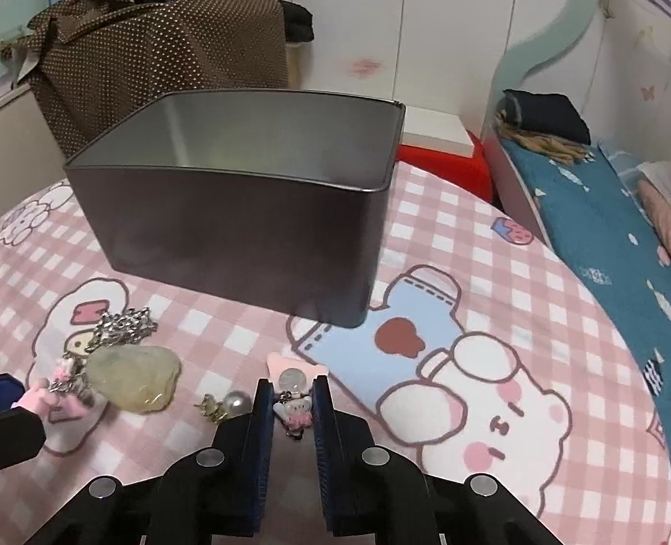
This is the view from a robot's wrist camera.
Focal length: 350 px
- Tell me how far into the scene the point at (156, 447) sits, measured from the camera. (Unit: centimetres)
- 10.6 cm
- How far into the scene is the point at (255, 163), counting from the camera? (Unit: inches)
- 8.3 in
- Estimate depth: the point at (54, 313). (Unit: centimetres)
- 14.4 cm
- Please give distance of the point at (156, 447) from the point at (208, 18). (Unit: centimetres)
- 76.9 cm
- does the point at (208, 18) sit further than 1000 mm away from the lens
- No
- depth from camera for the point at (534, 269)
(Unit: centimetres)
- 18.5 cm
